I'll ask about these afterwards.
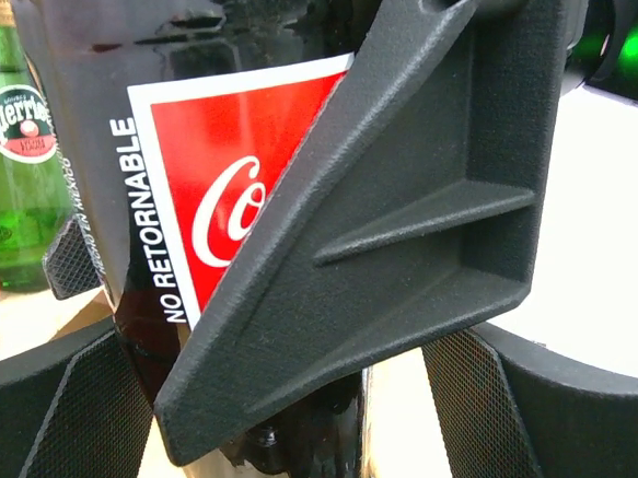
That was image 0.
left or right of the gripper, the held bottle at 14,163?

Left.

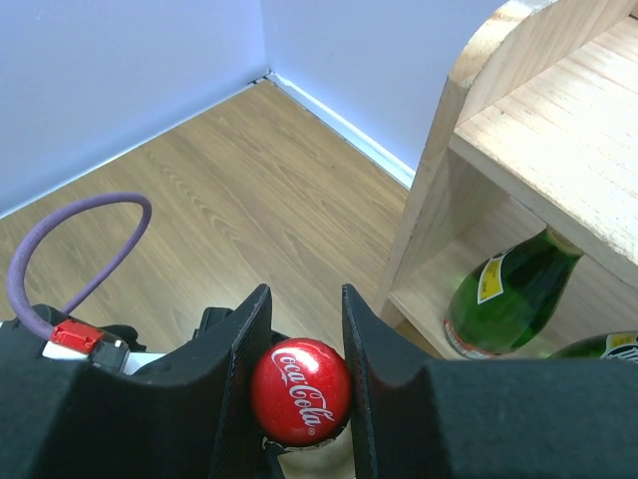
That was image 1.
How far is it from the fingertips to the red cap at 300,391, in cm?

Around 5.3 centimetres.

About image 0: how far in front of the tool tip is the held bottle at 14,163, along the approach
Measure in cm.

Around 12.0 centimetres.

